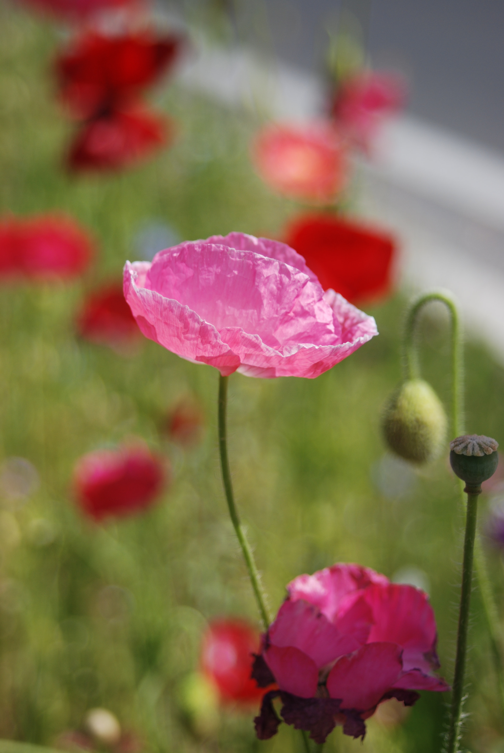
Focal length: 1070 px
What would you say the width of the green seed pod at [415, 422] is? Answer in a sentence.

Side to side, the width of the green seed pod at [415, 422] is about 1.7 cm.

